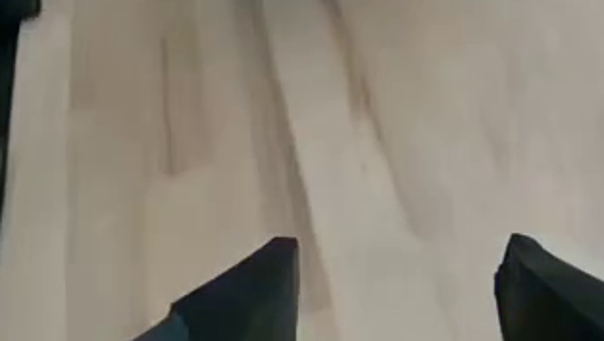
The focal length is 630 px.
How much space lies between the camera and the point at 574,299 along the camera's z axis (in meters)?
0.077

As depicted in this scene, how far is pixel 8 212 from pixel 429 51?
0.884ft

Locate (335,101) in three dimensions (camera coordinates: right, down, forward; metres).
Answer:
(0.020, -0.039, 0.349)

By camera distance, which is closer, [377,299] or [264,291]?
[264,291]

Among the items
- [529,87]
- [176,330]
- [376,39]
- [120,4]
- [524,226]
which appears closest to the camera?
[176,330]

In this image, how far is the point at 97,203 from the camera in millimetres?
369

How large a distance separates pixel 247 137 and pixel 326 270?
0.097 m

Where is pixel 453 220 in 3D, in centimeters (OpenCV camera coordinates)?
(7.2, 2.4, 29.3)

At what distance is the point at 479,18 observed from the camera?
0.345 m

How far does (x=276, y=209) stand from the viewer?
1.075 feet

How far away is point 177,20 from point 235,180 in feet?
0.465

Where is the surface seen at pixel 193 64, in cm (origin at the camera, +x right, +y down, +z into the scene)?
(-6.8, -6.7, 40.0)

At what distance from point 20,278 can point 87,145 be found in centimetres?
8.7

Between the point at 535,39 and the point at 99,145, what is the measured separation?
0.265 m

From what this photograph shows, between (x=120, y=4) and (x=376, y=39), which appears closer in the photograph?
(x=376, y=39)

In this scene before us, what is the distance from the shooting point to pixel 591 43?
0.313m

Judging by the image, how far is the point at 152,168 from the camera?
1.210 ft

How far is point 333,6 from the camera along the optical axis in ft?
1.263

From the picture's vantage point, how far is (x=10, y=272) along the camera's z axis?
0.365 m

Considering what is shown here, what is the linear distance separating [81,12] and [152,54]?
87 millimetres

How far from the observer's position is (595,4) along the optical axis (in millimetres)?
323

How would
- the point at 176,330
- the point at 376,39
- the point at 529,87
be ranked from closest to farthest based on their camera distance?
the point at 176,330 → the point at 529,87 → the point at 376,39

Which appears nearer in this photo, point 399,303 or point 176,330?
point 176,330
